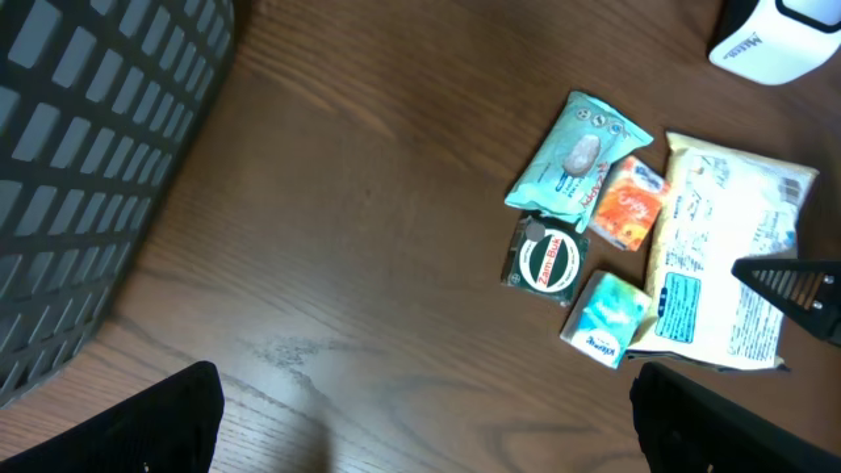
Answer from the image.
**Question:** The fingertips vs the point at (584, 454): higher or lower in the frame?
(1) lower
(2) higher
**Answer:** (2) higher

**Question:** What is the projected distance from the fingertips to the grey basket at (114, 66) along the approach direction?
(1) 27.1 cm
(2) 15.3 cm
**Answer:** (2) 15.3 cm

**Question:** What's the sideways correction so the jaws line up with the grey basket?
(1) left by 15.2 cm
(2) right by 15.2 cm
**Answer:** (1) left by 15.2 cm

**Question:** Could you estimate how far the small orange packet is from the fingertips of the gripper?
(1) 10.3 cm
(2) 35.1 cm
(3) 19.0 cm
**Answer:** (2) 35.1 cm

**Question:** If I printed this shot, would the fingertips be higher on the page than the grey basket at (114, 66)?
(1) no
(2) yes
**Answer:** (1) no

